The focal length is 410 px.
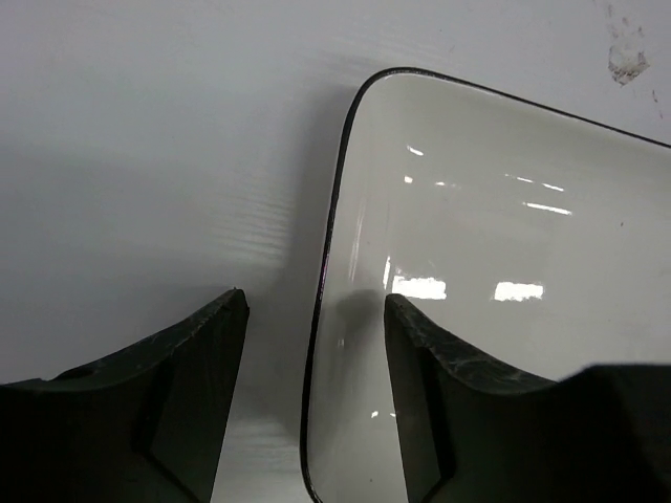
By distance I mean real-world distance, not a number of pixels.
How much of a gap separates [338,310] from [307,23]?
0.370 ft

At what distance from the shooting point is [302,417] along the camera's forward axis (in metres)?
0.159

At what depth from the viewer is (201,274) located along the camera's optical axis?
149mm

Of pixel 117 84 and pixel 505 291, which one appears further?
pixel 505 291

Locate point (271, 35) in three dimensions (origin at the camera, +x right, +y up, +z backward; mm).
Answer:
(-22, 84, -155)

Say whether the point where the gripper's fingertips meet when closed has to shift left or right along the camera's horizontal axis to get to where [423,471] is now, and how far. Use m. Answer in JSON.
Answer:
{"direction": "right", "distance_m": 0.027}

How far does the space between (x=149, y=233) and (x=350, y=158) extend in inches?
3.17

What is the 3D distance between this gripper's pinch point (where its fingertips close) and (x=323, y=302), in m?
0.009

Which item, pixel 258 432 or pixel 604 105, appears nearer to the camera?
pixel 258 432

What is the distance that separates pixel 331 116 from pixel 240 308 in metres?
0.082

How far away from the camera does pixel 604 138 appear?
0.202 metres

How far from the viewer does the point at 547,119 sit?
18.8cm

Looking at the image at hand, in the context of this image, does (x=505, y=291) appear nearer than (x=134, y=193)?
No

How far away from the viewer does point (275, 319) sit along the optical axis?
0.516 feet

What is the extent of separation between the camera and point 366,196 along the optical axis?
166mm

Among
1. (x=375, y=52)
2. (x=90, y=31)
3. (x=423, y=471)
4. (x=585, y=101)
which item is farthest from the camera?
(x=585, y=101)

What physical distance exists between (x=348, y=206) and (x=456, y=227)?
51mm

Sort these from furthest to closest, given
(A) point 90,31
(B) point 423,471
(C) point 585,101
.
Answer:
1. (C) point 585,101
2. (A) point 90,31
3. (B) point 423,471

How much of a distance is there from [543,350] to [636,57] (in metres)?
0.158

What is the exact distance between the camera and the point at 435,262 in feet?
0.577

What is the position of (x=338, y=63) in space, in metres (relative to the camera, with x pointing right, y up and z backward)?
(0.004, 0.077, -0.163)

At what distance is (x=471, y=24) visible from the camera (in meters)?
0.181

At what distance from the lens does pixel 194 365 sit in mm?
100

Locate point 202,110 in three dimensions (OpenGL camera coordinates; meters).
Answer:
(-0.045, 0.053, -0.149)

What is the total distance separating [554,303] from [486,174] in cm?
7.1

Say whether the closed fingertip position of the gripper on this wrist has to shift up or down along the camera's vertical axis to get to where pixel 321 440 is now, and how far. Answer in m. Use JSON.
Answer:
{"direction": "down", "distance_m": 0.055}

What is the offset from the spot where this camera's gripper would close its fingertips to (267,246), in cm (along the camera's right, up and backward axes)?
(-1.7, 2.0, -0.7)
